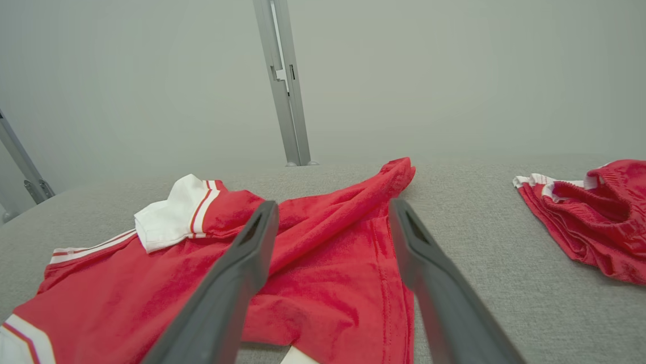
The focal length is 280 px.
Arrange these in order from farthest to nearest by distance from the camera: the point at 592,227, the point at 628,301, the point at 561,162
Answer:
the point at 561,162 → the point at 592,227 → the point at 628,301

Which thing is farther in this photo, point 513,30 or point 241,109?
point 241,109

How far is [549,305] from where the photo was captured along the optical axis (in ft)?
0.67

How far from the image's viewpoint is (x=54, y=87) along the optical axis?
0.82 metres

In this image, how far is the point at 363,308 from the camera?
0.21 m

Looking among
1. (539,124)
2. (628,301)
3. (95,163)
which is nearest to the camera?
(628,301)

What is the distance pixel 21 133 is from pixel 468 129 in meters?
1.44

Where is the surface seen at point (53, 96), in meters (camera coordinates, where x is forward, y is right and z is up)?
(0.841, -0.840, 0.266)

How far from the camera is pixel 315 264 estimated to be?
0.818ft

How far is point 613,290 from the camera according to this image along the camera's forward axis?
0.674ft

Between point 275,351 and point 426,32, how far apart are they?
67.0 centimetres

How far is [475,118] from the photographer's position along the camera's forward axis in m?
0.69

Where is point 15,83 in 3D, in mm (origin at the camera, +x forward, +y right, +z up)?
(836, -974, 312)

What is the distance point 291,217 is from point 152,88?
0.73m

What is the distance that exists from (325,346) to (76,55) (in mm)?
1023

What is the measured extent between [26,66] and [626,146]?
167.6cm

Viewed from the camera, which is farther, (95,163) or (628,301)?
(95,163)

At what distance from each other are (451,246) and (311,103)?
561 mm

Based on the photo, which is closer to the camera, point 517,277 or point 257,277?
point 257,277

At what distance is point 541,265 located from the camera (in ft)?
0.77

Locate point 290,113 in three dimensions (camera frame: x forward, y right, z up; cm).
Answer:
(75.7, -8.6, 18.5)

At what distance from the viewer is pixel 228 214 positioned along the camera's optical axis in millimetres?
292

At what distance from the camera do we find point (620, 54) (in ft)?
1.89
